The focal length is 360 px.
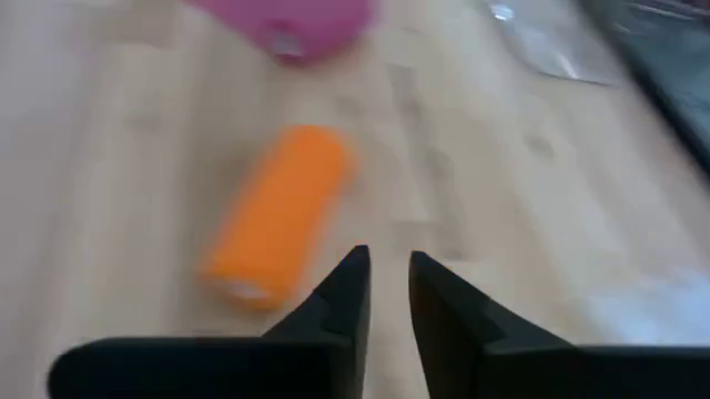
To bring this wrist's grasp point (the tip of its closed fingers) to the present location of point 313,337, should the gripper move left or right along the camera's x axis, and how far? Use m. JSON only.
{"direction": "left", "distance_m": 0.018}

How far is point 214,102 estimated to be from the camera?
0.837 ft

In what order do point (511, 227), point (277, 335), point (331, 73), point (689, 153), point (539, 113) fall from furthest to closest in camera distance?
point (689, 153), point (539, 113), point (331, 73), point (511, 227), point (277, 335)

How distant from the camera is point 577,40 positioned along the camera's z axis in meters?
0.480

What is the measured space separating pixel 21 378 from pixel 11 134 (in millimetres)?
135

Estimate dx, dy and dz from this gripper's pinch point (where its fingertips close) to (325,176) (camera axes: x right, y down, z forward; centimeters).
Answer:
(-2.8, -3.2, 9.5)

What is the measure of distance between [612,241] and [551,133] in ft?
0.385

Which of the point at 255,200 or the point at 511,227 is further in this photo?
the point at 511,227

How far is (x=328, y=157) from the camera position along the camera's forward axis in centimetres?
21.1

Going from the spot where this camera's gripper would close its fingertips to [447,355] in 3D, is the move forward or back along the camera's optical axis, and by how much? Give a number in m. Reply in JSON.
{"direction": "back", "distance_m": 0.037}

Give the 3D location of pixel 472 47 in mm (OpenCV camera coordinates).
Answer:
(127, -170, 394)

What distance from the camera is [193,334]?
0.585 feet

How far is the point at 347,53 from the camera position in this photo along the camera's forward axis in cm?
32.5

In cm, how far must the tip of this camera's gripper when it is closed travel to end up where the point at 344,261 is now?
2.1

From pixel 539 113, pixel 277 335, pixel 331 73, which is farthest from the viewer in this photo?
pixel 539 113

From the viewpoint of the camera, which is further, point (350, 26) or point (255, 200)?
point (350, 26)

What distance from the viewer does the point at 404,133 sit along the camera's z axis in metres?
0.294

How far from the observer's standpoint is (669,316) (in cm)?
27.4

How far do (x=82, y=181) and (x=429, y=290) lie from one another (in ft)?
0.691

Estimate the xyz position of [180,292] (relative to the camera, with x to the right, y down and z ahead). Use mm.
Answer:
(-92, 47, 186)

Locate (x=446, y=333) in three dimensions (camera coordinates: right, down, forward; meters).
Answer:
(0.018, 0.027, 0.072)

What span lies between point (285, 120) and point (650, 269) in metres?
0.320

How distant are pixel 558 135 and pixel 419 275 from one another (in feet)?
1.107

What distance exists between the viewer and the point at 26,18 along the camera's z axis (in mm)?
244

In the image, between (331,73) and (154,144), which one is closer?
(154,144)

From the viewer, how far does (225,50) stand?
28.4 centimetres

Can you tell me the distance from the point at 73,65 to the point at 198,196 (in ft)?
0.423
